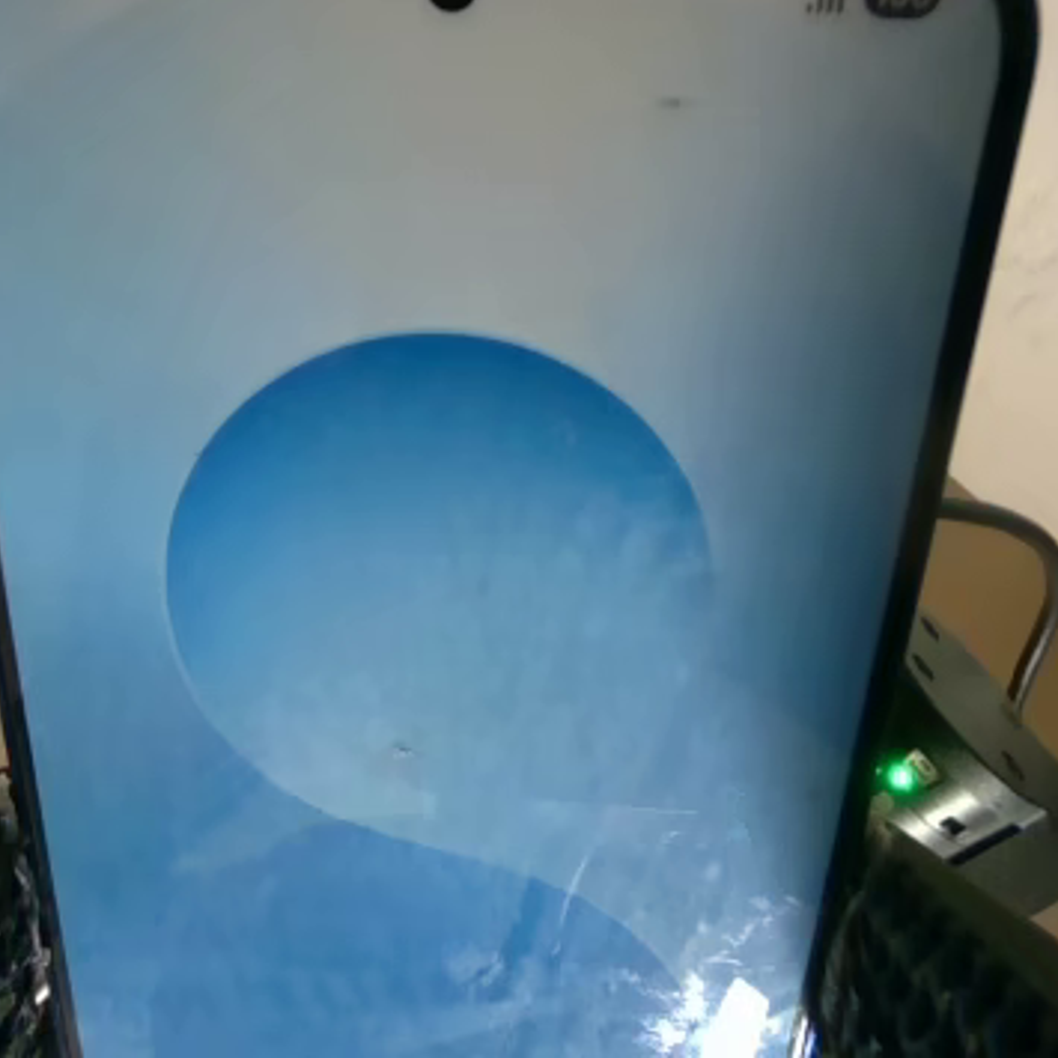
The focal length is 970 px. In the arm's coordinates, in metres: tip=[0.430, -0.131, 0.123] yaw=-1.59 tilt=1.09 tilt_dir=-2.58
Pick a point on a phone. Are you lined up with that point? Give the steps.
Phone: at (457, 284)
Where the gripper would land, going straight down: (438, 864)
Error right in the image ≈ 0.031 m
Error up in the image ≈ 0.038 m
Image right, in the arm's axes = (cos(yaw), sin(yaw)) = (cos(-1.59), sin(-1.59)) = (-0.019, -1.000)
Image up, in the arm's axes = (-sin(yaw), cos(yaw)) = (1.000, -0.019)
Move = error right × image right + error up × image up = 0.031 × (-0.019, -1.000) + 0.038 × (1.000, -0.019) = (0.037, -0.032) m
Target = tip + move = (0.430, -0.131) + (0.037, -0.032) = (0.467, -0.163) m
Length of the move = √(0.037² + (-0.032)²) = 0.049 m
Lined up (within 0.02 m)? 0.049 ≥ 0.02, so no
